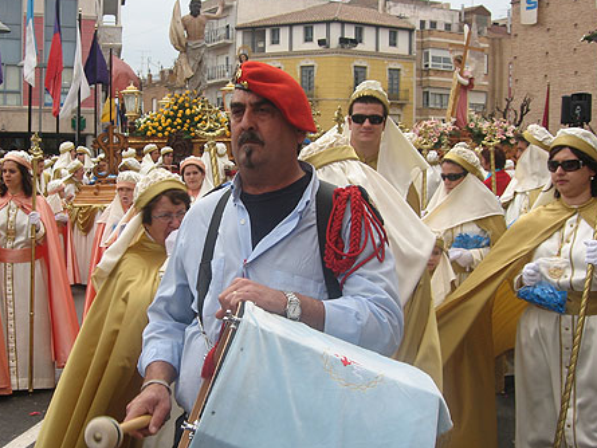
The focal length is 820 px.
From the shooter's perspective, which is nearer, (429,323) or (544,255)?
(429,323)

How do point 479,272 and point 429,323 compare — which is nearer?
point 429,323

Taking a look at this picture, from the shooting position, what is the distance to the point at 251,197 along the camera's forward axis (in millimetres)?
2810

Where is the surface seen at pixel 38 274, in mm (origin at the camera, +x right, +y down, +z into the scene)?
(-2365, 457, 7419)

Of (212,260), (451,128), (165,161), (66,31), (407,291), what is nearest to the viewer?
(212,260)

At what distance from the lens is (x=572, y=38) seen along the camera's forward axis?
41.4 metres

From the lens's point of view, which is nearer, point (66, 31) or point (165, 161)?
point (165, 161)

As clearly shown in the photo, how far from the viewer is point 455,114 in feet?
38.8

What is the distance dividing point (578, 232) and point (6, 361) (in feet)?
16.3

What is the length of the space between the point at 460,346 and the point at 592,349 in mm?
854

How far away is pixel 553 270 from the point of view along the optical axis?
14.6 feet

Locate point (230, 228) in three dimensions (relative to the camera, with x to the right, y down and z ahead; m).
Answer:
(-0.23, 0.02, 2.75)

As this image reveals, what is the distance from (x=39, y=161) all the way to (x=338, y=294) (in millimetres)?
5909

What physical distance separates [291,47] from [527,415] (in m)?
64.1

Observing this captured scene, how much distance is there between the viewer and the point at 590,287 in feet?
14.1

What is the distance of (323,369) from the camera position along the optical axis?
2.10 m

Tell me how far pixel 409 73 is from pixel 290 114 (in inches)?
2755

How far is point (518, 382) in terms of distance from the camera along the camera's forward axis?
4668 mm

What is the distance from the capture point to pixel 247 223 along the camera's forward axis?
108 inches

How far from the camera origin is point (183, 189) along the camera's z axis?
4514mm

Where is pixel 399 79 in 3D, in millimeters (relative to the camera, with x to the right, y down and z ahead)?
(8606, -12361, 70853)

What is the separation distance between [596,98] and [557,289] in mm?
38661

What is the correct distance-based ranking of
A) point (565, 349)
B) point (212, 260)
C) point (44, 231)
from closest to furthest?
point (212, 260), point (565, 349), point (44, 231)
